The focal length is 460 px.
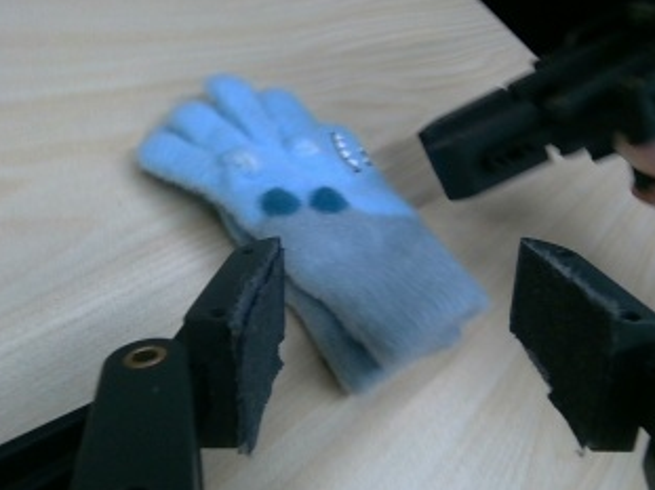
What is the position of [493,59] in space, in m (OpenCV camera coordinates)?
(0.136, -0.151, 0.363)

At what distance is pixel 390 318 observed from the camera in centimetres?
13.3

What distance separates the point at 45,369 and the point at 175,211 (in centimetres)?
6.4

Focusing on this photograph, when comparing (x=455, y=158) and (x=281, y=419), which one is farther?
(x=455, y=158)

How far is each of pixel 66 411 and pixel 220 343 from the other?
0.078 metres

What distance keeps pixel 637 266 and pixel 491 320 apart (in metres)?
0.150

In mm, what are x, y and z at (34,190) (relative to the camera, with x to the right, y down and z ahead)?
(-92, -17, 150)

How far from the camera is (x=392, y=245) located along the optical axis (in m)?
0.160

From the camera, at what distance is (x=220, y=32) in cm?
23.2

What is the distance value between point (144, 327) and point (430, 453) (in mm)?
102

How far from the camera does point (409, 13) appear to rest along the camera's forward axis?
1.119 feet

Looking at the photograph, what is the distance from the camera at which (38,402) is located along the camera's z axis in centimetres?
12.0

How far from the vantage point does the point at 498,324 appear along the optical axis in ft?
0.656

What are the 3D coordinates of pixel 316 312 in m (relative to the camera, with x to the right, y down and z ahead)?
(-0.003, 0.021, 0.141)

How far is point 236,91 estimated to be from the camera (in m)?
0.185

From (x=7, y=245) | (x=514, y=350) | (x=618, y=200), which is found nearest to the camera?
(x=7, y=245)

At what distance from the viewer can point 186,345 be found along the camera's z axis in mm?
69

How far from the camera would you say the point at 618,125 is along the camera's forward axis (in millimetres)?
135

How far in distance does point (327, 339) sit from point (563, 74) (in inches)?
5.57

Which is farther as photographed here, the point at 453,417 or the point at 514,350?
the point at 514,350

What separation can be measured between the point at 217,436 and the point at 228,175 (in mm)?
100

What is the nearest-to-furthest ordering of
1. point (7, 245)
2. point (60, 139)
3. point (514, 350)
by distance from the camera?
point (7, 245) < point (60, 139) < point (514, 350)
